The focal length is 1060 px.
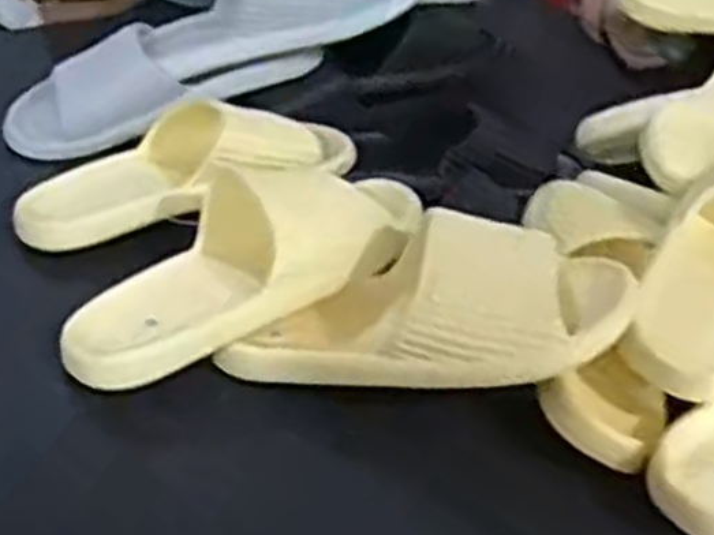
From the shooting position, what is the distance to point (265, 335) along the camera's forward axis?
656 mm

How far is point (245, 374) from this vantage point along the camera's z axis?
64.5 centimetres

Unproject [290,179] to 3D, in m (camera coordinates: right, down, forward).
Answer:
(-0.043, -0.057, 0.682)

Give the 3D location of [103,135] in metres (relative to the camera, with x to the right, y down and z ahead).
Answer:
(-0.208, -0.108, 0.848)

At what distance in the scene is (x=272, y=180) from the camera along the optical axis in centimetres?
67.4

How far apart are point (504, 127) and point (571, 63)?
0.476 ft

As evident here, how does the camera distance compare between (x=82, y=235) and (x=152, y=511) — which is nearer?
(x=152, y=511)

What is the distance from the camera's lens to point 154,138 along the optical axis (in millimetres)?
796

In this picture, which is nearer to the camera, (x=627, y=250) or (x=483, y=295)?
(x=483, y=295)

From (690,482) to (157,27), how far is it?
22.05 inches

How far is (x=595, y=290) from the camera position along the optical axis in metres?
0.632

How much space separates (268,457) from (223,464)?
0.092ft

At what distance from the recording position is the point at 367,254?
0.684 m

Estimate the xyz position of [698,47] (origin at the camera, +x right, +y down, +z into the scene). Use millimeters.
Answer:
(323, -212, 1053)

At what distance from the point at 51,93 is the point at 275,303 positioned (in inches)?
13.66

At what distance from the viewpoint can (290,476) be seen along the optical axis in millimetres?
656

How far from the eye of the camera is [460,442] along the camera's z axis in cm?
65.2

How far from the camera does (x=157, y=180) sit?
776 millimetres

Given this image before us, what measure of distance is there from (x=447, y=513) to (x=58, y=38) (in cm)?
67.7

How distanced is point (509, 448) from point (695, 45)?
0.567 meters

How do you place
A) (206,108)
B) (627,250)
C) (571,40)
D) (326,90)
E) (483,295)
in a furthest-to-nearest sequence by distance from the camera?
(571,40) → (326,90) → (206,108) → (627,250) → (483,295)

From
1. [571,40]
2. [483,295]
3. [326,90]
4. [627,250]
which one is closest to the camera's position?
[483,295]
